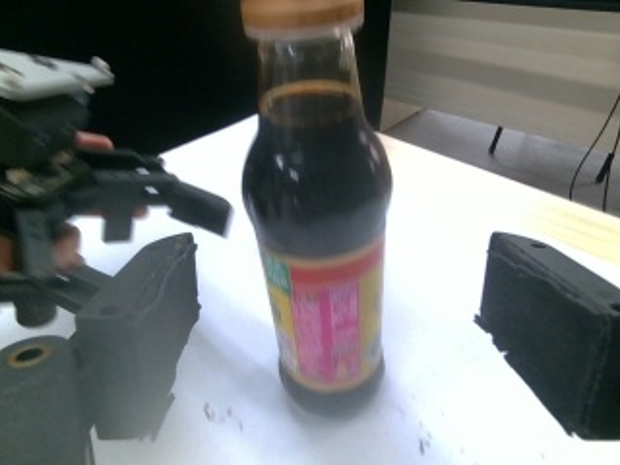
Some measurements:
How far into the scene is the bottle at (318,241), counting from the camera (cm)?
16.8 centimeters
Along the viewing direction, how far away is point (485,152) (cm)?
186.6 centimeters
Need depth of point (526,216) from the camera. Answer in cm.
42.8 centimeters
